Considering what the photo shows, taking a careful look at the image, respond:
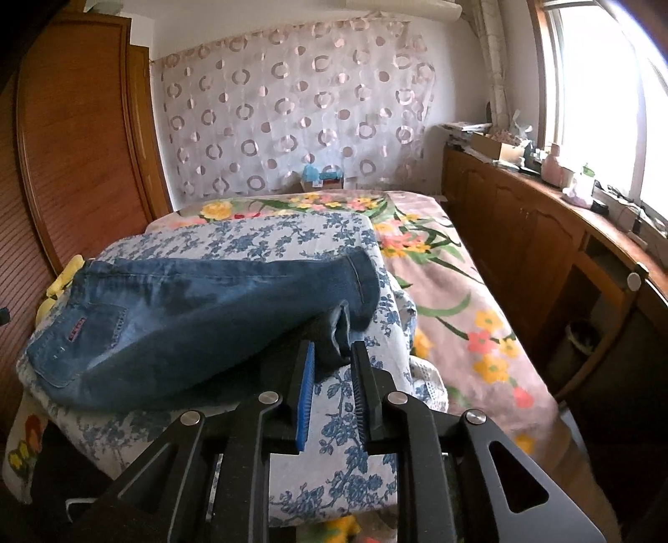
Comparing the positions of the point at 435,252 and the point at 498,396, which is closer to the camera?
the point at 498,396

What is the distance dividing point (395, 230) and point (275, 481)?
1.020 metres

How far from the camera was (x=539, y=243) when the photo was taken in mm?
950

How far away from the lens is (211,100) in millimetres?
1580

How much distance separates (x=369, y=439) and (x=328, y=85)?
2157 millimetres

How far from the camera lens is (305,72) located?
1.492m

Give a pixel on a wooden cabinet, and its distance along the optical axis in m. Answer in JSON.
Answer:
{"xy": [522, 217], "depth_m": 1.056}

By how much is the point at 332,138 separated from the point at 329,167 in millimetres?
251

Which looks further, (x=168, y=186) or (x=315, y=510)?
(x=168, y=186)

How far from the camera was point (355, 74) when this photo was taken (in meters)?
1.497

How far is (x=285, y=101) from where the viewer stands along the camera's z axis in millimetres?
1637

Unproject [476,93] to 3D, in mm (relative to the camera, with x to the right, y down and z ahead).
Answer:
(1216, -1588, 1478)

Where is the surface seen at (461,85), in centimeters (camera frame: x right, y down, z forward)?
(106.3, -161.9, 146.4)

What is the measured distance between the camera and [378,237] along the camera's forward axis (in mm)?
1015

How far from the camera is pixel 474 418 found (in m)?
0.064

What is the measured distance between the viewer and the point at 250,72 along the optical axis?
1463 mm

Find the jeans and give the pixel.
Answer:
(188, 309)

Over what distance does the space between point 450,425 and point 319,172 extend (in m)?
2.112

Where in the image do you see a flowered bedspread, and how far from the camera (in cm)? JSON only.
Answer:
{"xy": [451, 301], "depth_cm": 69.9}

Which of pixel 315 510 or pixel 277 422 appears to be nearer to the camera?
pixel 277 422
